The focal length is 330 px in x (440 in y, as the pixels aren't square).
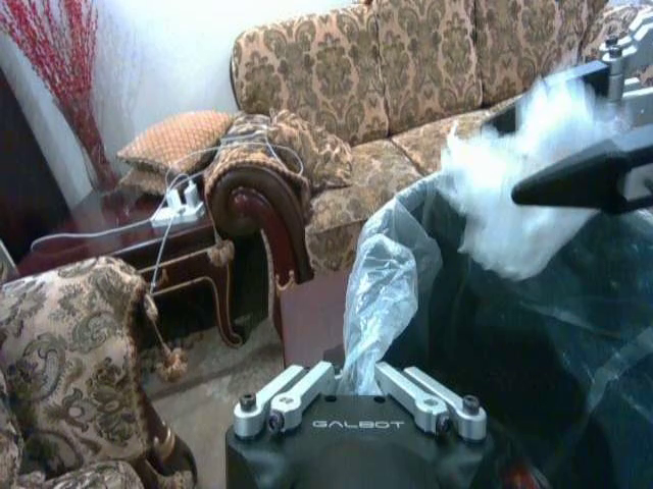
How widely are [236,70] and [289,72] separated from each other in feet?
0.846

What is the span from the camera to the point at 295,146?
132.8cm

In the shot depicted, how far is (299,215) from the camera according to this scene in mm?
1264

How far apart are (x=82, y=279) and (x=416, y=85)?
5.144 ft

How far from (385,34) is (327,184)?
75.2 centimetres

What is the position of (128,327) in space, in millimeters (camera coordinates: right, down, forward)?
(-469, 142, 761)

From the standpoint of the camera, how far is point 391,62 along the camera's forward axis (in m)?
1.701

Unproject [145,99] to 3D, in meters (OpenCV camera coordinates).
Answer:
(-1.030, -0.612, 1.833)

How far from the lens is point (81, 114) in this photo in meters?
1.638

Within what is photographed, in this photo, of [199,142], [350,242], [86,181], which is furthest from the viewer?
[86,181]

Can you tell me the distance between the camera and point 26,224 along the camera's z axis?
1.658 m

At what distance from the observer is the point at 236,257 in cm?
137.5

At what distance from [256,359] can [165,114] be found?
118.9cm

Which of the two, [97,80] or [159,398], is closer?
[159,398]

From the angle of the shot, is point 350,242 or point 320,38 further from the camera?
point 320,38

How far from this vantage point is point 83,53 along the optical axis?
1620mm

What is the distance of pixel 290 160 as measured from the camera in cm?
130.6

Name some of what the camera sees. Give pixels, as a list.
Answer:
- translucent whitish bag liner (380, 295)
